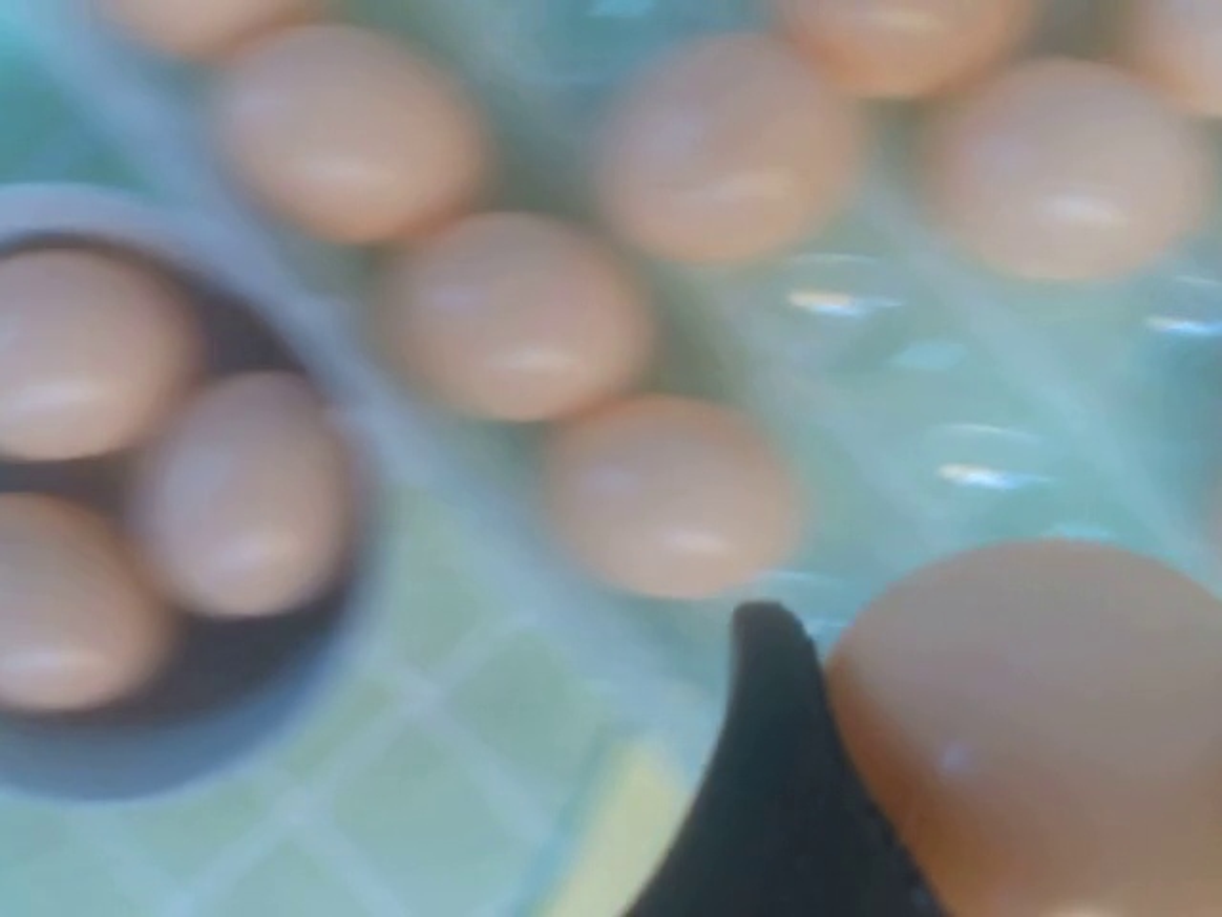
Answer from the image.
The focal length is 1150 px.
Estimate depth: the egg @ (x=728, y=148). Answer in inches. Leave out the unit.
8.8
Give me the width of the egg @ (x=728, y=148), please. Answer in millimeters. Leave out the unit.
47
